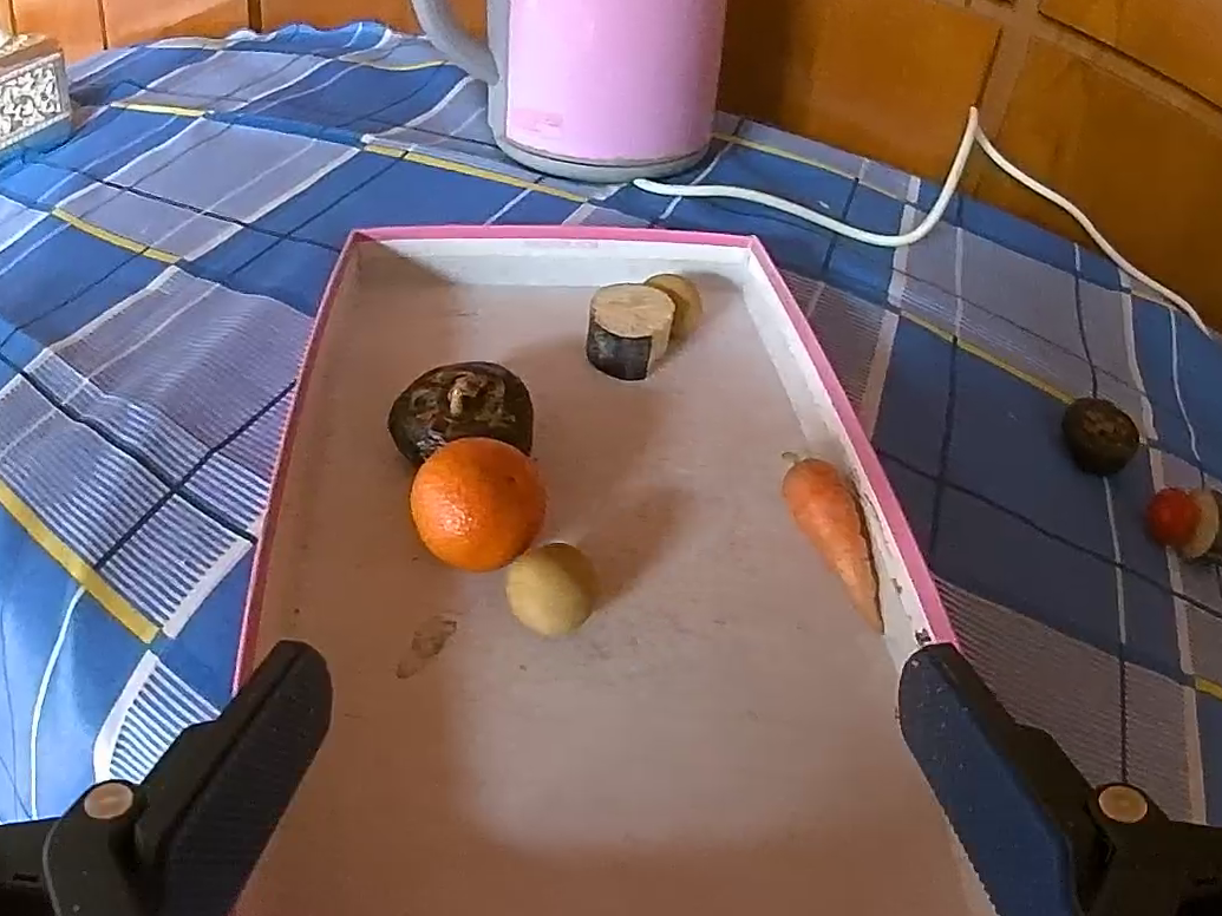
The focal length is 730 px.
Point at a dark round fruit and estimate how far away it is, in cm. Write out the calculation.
Position in the image: (461, 412)
Endpoints: (388, 421), (531, 402)
Size in pixels = √((531 − 388)² + (421 − 402)²) = 144 px
Real size ≈ 4.8 cm
Distance from the camera = focal length × real size ÷ size in pixels = 730 × 4.8 ÷ 144 = 24.3 cm
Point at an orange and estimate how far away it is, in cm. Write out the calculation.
Position in the image: (478, 504)
Endpoints: (409, 505), (547, 505)
Size in pixels = 547 − 409 = 138 px
Real size ≈ 3.9 cm
Distance from the camera = focal length × real size ÷ size in pixels = 730 × 3.9 ÷ 138 = 20.6 cm
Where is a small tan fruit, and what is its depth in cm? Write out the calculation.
Position in the image: (549, 587)
Endpoints: (541, 546), (559, 637)
Size in pixels = √((559 − 541)² + (637 − 546)²) = 93 px
Real size ≈ 2.5 cm
Distance from the camera = focal length × real size ÷ size in pixels = 730 × 2.5 ÷ 93 = 19.6 cm
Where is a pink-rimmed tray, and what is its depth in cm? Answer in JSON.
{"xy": [848, 434], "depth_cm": 23.9}
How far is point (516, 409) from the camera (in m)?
0.236
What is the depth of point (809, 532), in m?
0.227
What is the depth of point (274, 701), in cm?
8.6
